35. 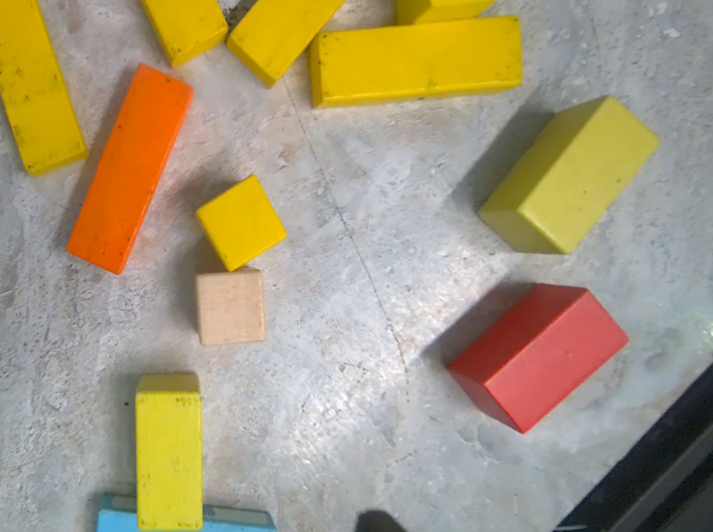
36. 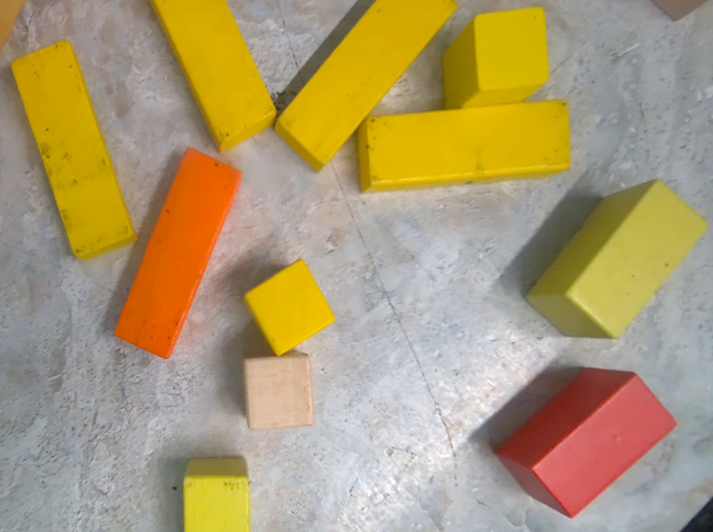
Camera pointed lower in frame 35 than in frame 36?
Yes.
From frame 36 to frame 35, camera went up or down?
Down.
